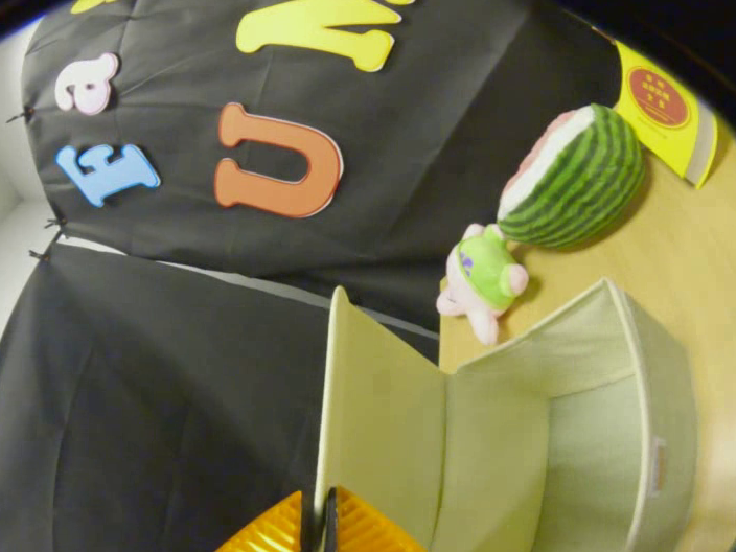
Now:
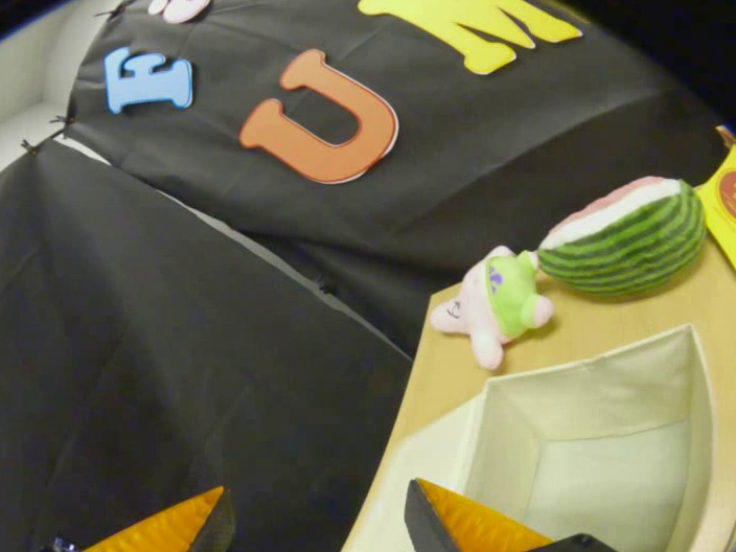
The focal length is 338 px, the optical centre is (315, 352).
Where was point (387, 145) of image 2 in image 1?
[338, 168]
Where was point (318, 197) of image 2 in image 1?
[307, 229]
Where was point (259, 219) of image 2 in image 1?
[267, 262]
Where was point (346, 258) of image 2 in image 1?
[356, 273]
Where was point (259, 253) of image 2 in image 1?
[282, 289]
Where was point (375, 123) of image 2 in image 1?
[319, 152]
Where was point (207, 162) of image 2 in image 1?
[201, 228]
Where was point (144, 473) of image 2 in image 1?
[248, 502]
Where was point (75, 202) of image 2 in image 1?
[103, 293]
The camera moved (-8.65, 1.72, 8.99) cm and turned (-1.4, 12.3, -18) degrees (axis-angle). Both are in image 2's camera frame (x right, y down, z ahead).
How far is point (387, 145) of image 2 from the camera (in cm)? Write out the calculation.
In image 1: (338, 168)
Lens distortion: too large to triangulate
Estimated depth ~ 54.0 cm
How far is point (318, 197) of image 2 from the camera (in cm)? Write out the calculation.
In image 1: (307, 229)
Lens distortion: too large to triangulate
Estimated depth ~ 72.4 cm
